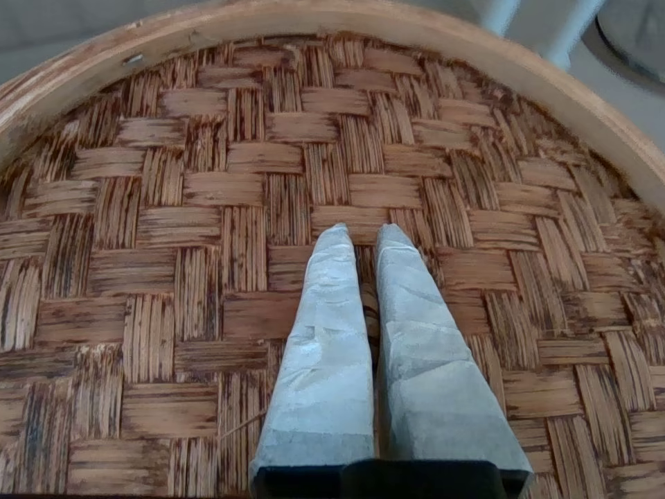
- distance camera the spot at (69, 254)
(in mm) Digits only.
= 142
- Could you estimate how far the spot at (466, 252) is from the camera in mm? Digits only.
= 161
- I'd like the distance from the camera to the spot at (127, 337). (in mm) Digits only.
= 133
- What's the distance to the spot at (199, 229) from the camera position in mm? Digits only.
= 151
